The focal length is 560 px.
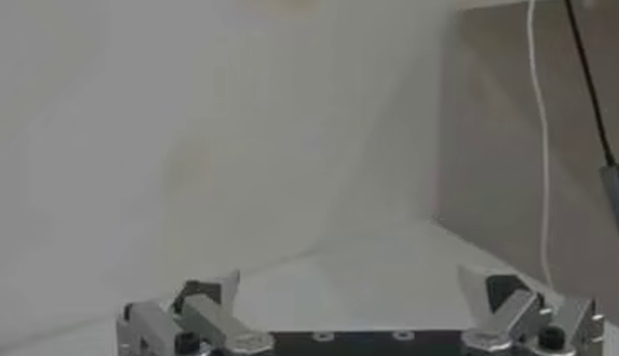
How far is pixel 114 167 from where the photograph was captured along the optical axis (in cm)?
54.3

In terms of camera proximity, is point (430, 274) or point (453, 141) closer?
point (430, 274)

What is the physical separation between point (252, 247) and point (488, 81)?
13.33 inches

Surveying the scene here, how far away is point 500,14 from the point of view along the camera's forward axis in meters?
0.638

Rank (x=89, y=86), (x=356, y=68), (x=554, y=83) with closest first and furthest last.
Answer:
(x=89, y=86), (x=356, y=68), (x=554, y=83)

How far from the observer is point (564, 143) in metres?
0.707

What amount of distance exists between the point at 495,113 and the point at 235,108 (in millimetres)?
317

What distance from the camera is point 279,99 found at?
0.579 m

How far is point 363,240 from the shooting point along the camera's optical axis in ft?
2.075

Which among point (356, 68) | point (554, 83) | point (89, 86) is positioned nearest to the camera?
point (89, 86)

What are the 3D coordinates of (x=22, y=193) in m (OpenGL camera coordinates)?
(-0.266, -0.014, -0.523)

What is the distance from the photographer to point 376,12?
0.594 meters

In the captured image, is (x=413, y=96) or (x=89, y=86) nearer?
(x=89, y=86)

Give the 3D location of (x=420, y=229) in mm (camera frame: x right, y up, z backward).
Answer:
(127, -58, -639)

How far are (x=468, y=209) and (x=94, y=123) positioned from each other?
0.437 meters

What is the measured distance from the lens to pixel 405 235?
2.045 feet

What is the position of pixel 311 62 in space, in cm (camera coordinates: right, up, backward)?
(0.2, 12.1, -58.3)

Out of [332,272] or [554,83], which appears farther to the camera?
[554,83]

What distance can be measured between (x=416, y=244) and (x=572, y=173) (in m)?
0.270

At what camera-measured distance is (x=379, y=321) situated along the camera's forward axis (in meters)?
0.468

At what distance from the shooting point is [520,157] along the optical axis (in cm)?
69.1

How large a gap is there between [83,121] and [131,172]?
0.065 m

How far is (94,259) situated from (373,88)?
1.105ft
